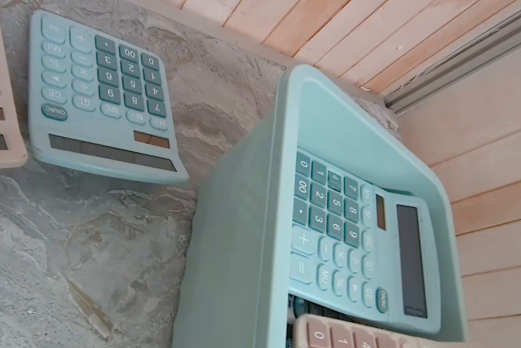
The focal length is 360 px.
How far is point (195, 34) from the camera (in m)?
0.403
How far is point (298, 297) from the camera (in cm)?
25.6
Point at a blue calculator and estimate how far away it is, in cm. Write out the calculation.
Position in the image: (100, 112)
Edges: (29, 95), (169, 98)
Span in the image = √((169 − 29)² + (98 − 95)²) = 140 px
Actual span ≈ 11.6 cm
Depth = focal length × actual span ÷ span in the image = 360 × 11.6 ÷ 140 = 29.8 cm
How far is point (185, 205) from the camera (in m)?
0.336
